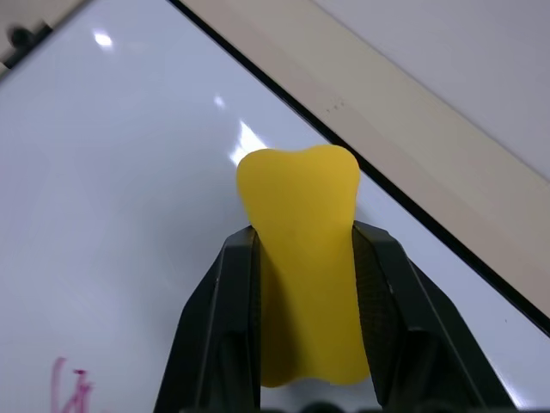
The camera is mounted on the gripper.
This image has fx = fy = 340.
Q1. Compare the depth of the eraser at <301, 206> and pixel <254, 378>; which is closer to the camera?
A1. pixel <254, 378>

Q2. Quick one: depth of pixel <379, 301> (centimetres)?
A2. 7.2 centimetres

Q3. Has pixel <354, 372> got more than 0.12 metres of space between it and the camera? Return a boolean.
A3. false

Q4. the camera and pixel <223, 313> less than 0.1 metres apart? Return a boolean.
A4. true

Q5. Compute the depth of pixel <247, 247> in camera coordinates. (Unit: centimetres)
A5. 8.0 centimetres

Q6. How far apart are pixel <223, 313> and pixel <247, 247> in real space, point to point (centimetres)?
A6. 1.9 centimetres

